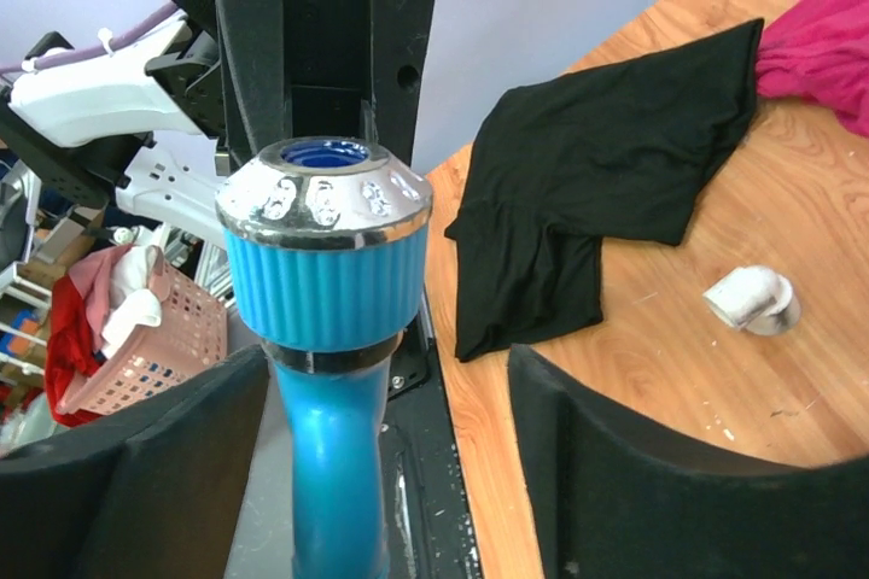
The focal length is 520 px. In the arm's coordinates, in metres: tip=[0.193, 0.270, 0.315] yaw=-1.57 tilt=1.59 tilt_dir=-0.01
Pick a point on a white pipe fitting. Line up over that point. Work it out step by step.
White pipe fitting: pixel (752, 298)
Where the gripper would land: (671, 570)
Gap right in the image ≈ 0.110 m
Gap up in the image ≈ 0.136 m
Image right, in the arm's axes = (cos(yaw), sin(yaw)) = (cos(-1.57), sin(-1.57)) = (0.001, -1.000)
Image up, in the arm's axes = (-sin(yaw), cos(yaw)) = (1.000, 0.001)
Move = gap right * image right + gap up * image up = 0.110 * (0.001, -1.000) + 0.136 * (1.000, 0.001) = (0.136, -0.110) m
Target = tip + move = (0.193, 0.270) + (0.136, -0.110) = (0.329, 0.160) m
Length of the move = sqrt(0.136^2 + (-0.110)^2) = 0.175 m
Lined up before moving (within 0.02 m)? 0.175 >= 0.02, so no
